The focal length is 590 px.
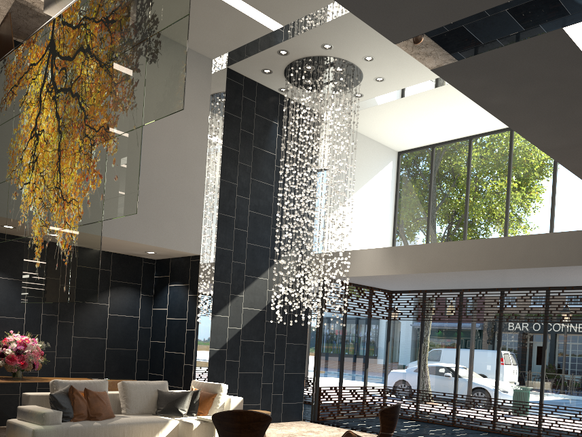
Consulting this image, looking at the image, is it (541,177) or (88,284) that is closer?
(88,284)

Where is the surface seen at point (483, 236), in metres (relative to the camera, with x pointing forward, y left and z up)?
(11.81, -3.84, -0.36)

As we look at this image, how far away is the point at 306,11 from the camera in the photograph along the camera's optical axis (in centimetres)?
864

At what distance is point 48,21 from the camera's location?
9.31ft

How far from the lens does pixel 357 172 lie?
12619mm

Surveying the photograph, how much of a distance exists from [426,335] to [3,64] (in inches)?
361

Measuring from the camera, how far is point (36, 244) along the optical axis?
194 inches

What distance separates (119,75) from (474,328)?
918 centimetres

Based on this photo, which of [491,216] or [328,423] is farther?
[491,216]

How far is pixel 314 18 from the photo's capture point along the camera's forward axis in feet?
28.8

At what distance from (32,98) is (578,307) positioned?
29.6 ft

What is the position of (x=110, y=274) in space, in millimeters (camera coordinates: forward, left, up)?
(9723, 2982, -919)

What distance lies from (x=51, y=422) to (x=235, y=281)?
4383mm

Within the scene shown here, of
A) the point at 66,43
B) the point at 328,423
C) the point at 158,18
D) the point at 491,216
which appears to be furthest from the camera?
the point at 491,216

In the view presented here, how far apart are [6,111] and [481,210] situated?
29.4ft

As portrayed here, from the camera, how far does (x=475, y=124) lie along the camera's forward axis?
469 inches

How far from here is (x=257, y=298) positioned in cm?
1023

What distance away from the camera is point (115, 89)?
433 cm

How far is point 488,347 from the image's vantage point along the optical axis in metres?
11.2

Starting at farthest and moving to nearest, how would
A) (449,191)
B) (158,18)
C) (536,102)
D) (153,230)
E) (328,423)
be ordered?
1. (449,191)
2. (328,423)
3. (153,230)
4. (158,18)
5. (536,102)

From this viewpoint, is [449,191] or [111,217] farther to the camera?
[449,191]

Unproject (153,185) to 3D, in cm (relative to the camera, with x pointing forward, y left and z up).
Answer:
(904, 204, 47)

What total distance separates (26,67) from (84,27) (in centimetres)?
111
